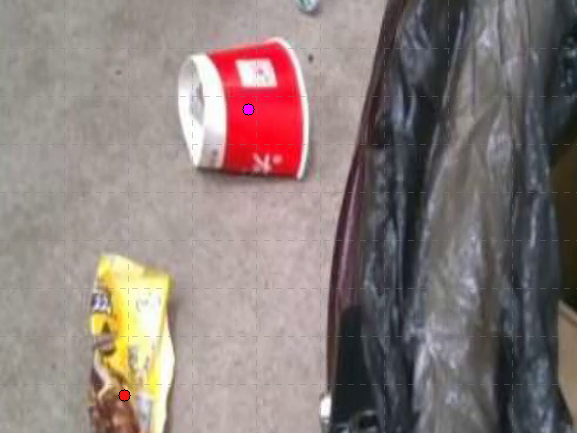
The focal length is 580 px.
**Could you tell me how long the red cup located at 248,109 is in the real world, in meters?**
Roughly 0.140 meters.

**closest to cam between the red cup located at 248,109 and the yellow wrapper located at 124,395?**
The yellow wrapper.

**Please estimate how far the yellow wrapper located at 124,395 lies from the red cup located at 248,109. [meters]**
Roughly 0.243 meters.

